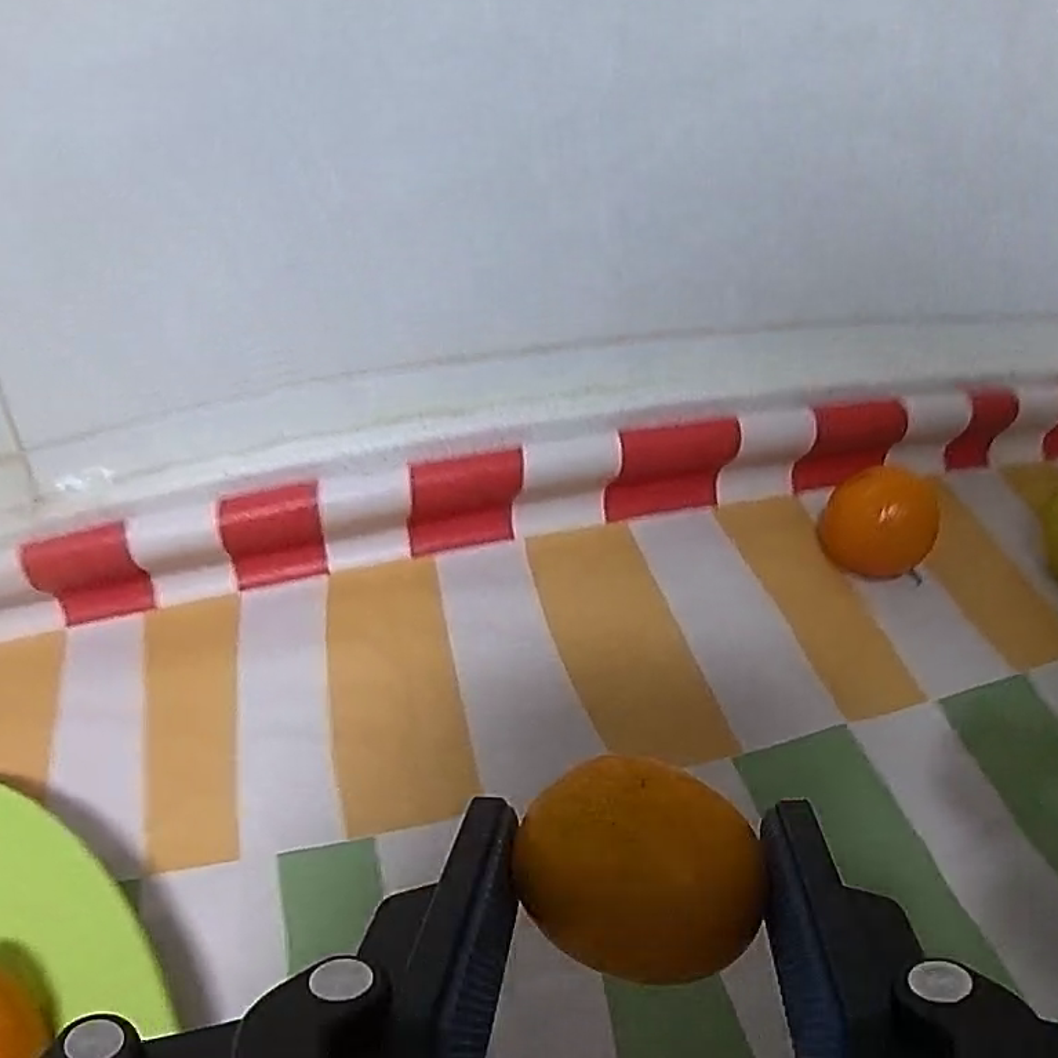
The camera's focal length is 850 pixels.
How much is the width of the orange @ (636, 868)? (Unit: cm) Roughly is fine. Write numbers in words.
four centimetres
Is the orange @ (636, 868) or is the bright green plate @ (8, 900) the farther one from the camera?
the bright green plate
